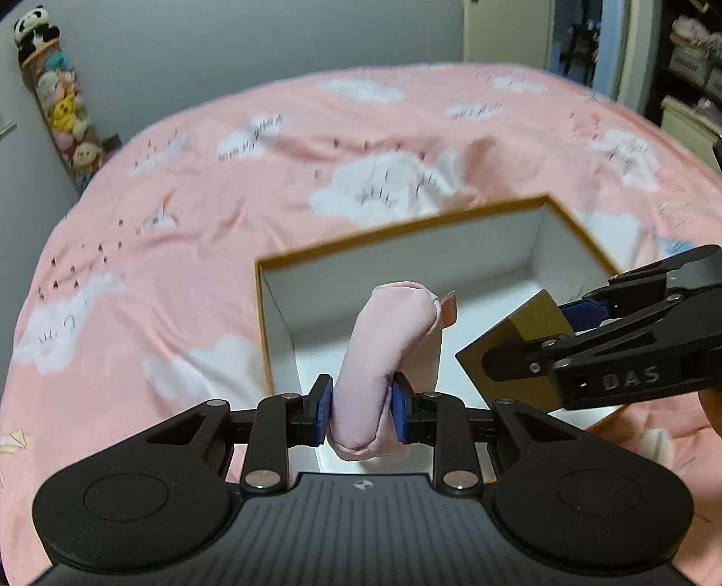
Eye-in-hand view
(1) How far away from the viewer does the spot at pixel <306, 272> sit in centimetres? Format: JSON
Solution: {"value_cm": 28.9}
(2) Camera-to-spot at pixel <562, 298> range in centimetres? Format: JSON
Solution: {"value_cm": 32.5}
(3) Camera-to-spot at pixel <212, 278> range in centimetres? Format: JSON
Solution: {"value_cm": 35.7}
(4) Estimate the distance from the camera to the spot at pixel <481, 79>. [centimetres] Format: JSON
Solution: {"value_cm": 91.3}
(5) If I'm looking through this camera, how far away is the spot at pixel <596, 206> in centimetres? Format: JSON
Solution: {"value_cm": 35.5}
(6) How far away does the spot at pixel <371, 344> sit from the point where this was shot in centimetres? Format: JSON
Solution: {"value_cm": 14.2}
